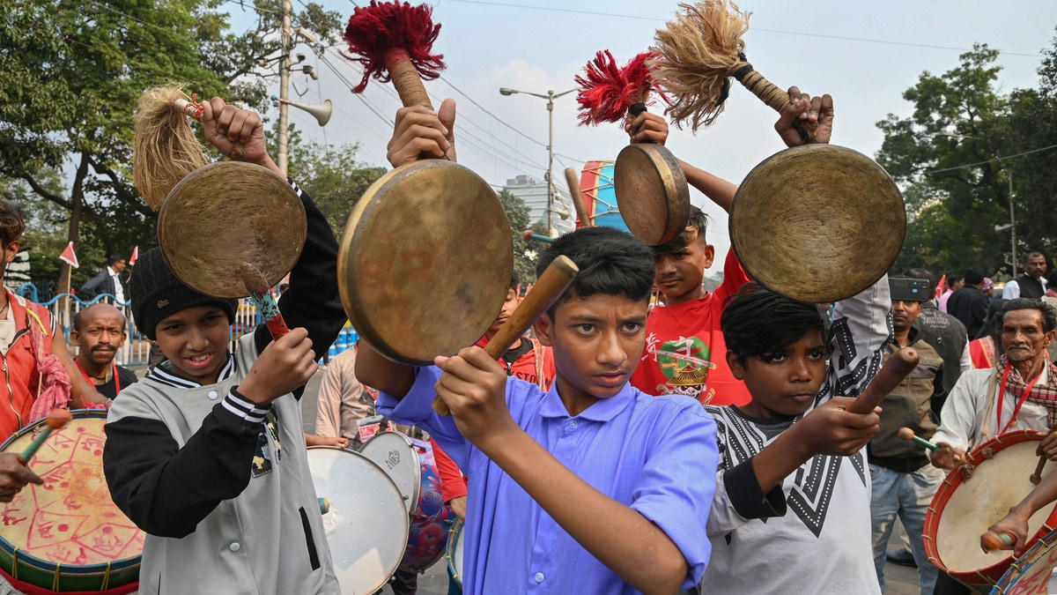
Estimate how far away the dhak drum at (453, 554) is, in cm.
363.1
